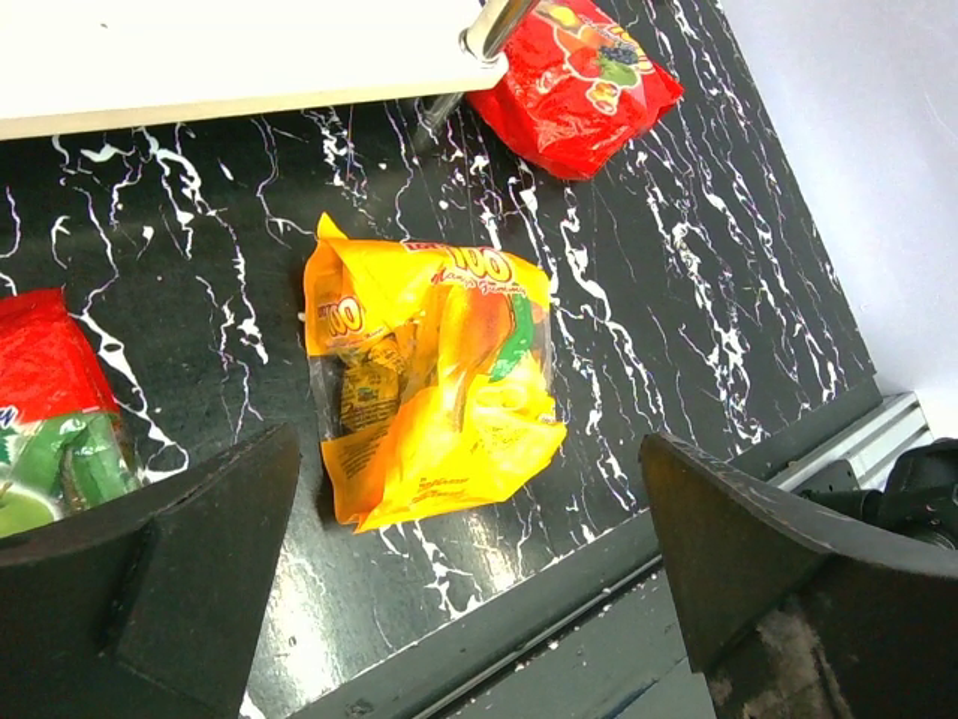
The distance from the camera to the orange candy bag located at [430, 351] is 285 mm.
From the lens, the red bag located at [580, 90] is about 417 mm away.
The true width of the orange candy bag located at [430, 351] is 137 mm.
